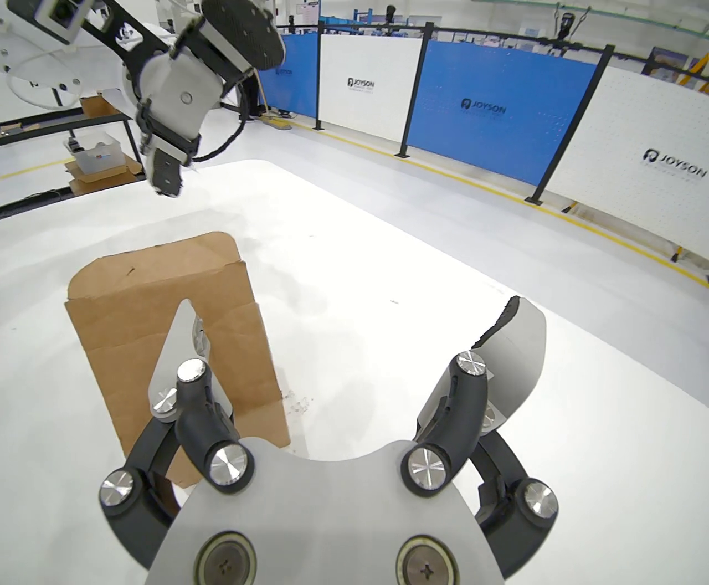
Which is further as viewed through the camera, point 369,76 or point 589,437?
point 369,76

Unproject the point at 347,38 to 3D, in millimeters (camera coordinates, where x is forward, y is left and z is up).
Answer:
(2515, -147, 2556)

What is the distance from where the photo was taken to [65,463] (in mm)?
188

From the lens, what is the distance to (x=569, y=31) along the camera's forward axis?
2.731 metres

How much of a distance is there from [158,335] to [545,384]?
33.1cm

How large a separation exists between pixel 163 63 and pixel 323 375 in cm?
29.9

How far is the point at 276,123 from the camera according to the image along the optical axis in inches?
127.17

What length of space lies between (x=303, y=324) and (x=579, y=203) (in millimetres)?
2972

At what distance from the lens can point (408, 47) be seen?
2.238 m

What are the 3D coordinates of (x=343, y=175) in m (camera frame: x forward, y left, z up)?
(2.270, -0.072, 0.983)

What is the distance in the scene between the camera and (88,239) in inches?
15.27

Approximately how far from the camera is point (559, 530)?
16.7cm

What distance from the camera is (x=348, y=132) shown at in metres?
3.251

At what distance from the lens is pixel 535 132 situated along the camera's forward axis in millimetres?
2003

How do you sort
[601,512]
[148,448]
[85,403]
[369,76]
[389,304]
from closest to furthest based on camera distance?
[148,448], [601,512], [85,403], [389,304], [369,76]

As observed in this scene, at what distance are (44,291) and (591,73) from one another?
297.3 centimetres

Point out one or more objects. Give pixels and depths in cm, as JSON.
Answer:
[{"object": "carton", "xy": [161, 298], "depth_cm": 13.2}]

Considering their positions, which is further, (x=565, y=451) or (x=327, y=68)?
(x=327, y=68)
